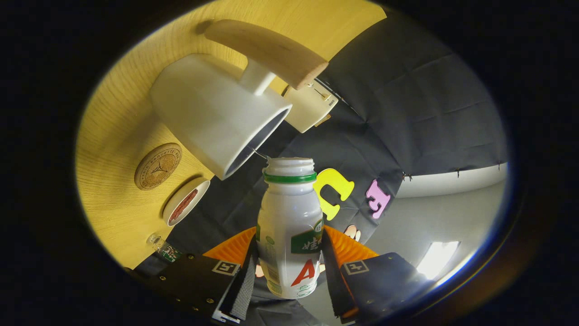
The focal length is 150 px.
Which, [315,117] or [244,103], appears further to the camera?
[315,117]

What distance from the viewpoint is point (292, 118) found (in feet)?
2.136

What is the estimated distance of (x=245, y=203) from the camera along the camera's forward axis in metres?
0.770

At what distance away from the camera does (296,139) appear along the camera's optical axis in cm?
95.5

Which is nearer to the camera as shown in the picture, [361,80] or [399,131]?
[361,80]

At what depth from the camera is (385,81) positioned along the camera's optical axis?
0.757m

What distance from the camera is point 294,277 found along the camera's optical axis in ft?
0.308

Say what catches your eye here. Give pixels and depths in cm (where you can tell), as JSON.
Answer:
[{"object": "white bottle", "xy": [289, 231], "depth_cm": 9.3}, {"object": "small white dish", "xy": [185, 201]}, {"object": "white cup", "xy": [217, 113], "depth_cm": 7.4}, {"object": "wooden desk", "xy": [113, 136]}]

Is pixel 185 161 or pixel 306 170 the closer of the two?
pixel 306 170

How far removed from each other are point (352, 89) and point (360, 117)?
14.40 inches

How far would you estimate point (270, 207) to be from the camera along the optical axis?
0.326ft

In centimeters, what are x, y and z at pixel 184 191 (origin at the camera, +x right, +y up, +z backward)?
(-27.0, -6.4, -29.5)

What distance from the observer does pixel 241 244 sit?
10.0 centimetres

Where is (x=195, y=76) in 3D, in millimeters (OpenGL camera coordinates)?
(-67, 73, -65)

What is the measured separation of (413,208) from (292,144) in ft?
7.724

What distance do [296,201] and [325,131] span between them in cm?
105.5

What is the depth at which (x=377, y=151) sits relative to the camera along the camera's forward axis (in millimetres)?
1297

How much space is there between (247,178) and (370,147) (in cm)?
112.5
